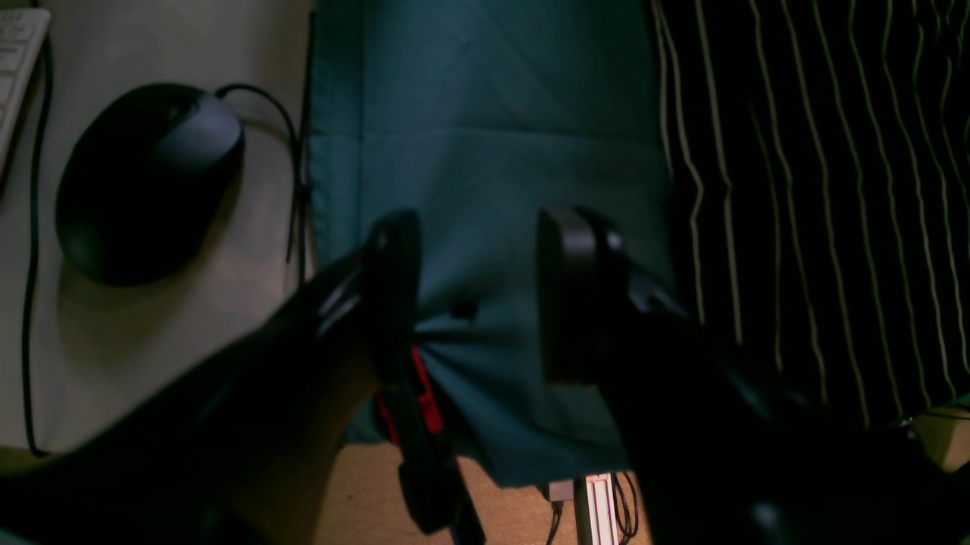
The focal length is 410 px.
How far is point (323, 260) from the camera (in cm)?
22.4
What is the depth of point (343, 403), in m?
0.085
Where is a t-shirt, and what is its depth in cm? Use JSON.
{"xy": [819, 188], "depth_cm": 26.9}
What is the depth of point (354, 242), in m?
0.227
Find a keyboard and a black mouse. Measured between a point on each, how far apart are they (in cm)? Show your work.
Keyboard: at (19, 62), depth: about 21.7 cm
Black mouse: at (146, 182), depth: about 20.0 cm
Gap in the image plane: about 11.4 cm
Depth gap = 21.7 - 20.0 = 1.7 cm
Total distance = sqrt(gap in the image plane^2 + depth gap^2) = sqrt(11.4^2 + 1.7^2) = 11.5 cm
